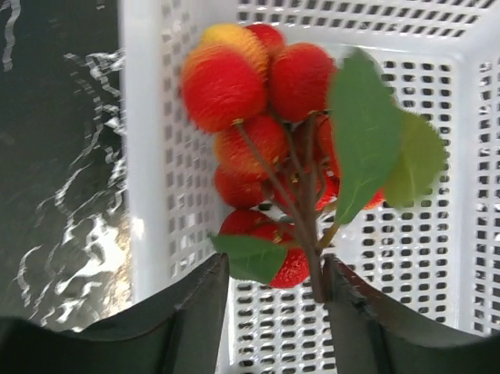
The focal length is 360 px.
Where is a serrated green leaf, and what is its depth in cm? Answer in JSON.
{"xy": [365, 115], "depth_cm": 13.8}
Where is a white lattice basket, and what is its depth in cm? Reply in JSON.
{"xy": [477, 258], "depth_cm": 27.6}
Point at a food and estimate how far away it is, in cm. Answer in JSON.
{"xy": [223, 91], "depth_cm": 15.4}
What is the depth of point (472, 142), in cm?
27.2
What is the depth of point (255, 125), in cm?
17.3
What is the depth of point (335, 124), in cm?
13.4
